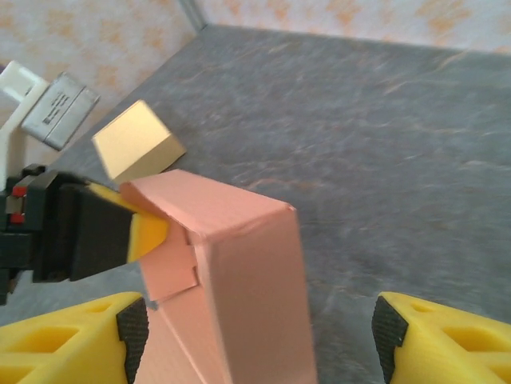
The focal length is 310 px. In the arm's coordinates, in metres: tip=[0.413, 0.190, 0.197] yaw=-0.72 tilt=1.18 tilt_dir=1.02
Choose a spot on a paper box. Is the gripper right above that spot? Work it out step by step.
Paper box: at (229, 323)
Spot straight below the gripper: (307, 347)
Error right in the picture ~ -0.019 m
Error up in the picture ~ 0.002 m
Picture right, in the arm's axes = (cos(yaw), sin(yaw)) = (cos(-0.72), sin(-0.72)) = (0.752, -0.659)
Picture up, in the arm's axes = (-sin(yaw), cos(yaw)) = (0.659, 0.752)
Move = error right * picture right + error up * picture up = -0.019 * (0.752, -0.659) + 0.002 * (0.659, 0.752) = (-0.013, 0.014) m
New position = tip + move = (0.413, 0.190) + (-0.013, 0.014) = (0.400, 0.204) m
Distance to move = sqrt((-0.013)**2 + 0.014**2) = 0.019 m
Lined up (within 0.02 m)? 0.019 < 0.02, so yes
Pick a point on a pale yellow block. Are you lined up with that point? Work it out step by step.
Pale yellow block: at (136, 147)
Spot straight below the gripper: (307, 347)
Error right in the picture ~ -0.241 m
Error up in the picture ~ 0.298 m
Picture right, in the arm's axes = (cos(yaw), sin(yaw)) = (cos(-0.72), sin(-0.72)) = (0.752, -0.659)
Picture up, in the arm's axes = (-sin(yaw), cos(yaw)) = (0.659, 0.752)
Move = error right * picture right + error up * picture up = -0.241 * (0.752, -0.659) + 0.298 * (0.659, 0.752) = (0.015, 0.383) m
New position = tip + move = (0.413, 0.190) + (0.015, 0.383) = (0.428, 0.573) m
Distance to move = sqrt(0.015**2 + 0.383**2) = 0.383 m
Lined up (within 0.02 m)? 0.383 >= 0.02, so no
